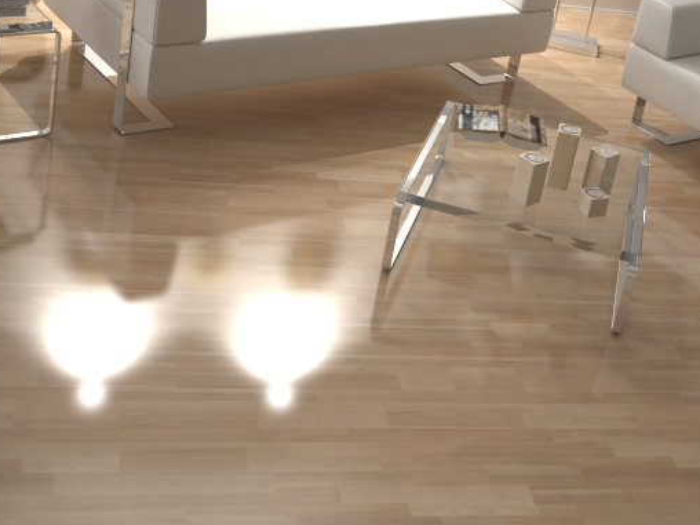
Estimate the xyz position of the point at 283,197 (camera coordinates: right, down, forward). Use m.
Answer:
(-0.21, -0.20, 3.83)

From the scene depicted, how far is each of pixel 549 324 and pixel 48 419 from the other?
4.53 ft

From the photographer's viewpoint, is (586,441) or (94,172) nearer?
(586,441)

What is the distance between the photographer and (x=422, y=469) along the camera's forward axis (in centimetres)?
287

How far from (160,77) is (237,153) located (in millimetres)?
388

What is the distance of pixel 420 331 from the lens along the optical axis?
3328 millimetres

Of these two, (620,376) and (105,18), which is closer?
(620,376)

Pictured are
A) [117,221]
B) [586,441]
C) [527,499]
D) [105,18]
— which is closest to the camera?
[527,499]

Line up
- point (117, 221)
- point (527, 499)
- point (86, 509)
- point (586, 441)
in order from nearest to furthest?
point (86, 509), point (527, 499), point (586, 441), point (117, 221)

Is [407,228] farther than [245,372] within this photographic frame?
Yes

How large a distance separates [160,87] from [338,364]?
47.3 inches

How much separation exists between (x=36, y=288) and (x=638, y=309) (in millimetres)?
1691

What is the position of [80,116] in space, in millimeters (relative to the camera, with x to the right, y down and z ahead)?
(-905, -491, 4096)

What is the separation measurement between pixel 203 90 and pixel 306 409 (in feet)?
4.47

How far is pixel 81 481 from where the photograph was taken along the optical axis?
2.68 metres

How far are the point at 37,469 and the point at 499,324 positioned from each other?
51.4 inches

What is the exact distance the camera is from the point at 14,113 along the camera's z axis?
4041 mm

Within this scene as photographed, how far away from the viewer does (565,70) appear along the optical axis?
5183 mm

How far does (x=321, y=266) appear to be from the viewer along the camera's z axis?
3526 millimetres

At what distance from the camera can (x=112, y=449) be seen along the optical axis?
2.77 m

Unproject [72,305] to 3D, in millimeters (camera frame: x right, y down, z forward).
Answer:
(-703, 99, 3195)

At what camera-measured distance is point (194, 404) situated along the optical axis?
2941 millimetres

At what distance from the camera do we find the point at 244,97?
4430 millimetres
